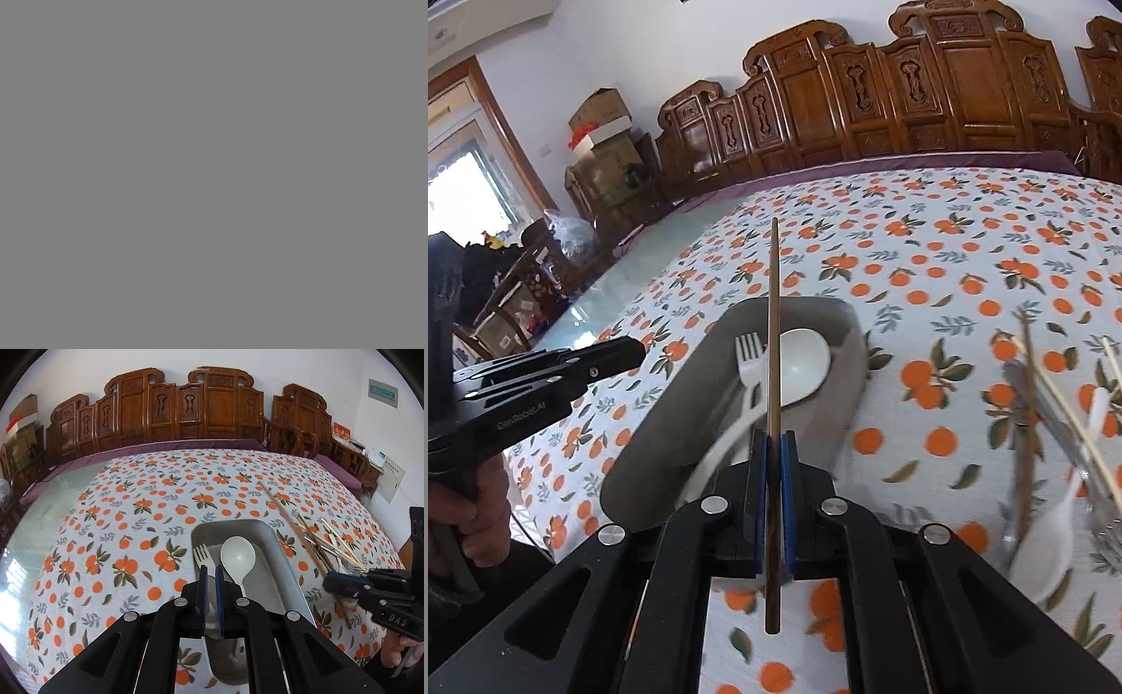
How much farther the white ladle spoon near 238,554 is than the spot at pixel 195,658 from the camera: 0.087 m.
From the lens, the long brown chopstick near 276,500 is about 0.384 m away.
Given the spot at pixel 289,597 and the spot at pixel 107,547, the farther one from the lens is the spot at pixel 107,547.
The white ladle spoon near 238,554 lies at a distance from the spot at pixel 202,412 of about 1.226 m.
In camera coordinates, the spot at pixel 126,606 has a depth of 0.190 m.
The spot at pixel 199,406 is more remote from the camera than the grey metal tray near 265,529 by 0.746 m.
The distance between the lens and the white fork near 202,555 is 0.239 m.
